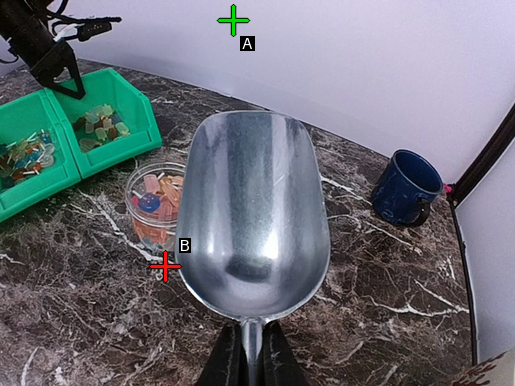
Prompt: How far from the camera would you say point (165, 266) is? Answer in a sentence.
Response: Its depth is about 274 mm.

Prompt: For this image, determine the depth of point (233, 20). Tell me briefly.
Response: 458 mm, roughly.

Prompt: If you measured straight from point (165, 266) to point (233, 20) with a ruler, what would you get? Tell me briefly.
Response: Just about 452 mm.

